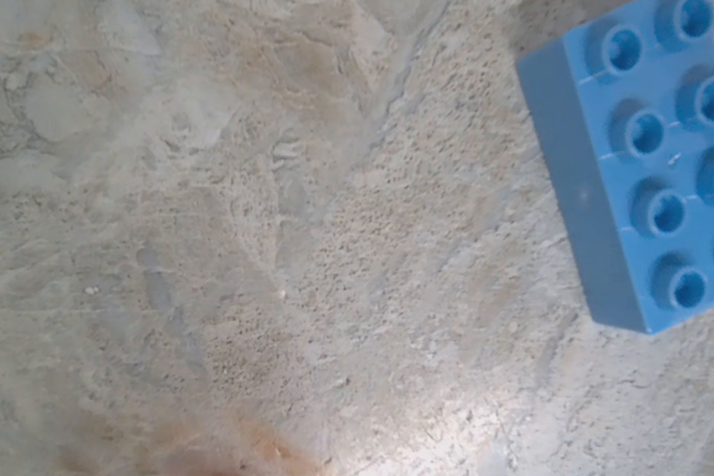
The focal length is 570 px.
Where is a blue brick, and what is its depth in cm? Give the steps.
Pixel: (631, 95)
Endpoints: (608, 14), (699, 313)
Size in the image = sqrt((699 - 608)^2 + (313 - 14)^2) = 313 px
Actual size: about 5.9 cm
Depth = focal length * actual size / size in the image = 570 * 5.9 / 313 = 10.7 cm
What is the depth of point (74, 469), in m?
0.129
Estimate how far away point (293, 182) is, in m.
0.126
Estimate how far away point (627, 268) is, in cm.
12.0
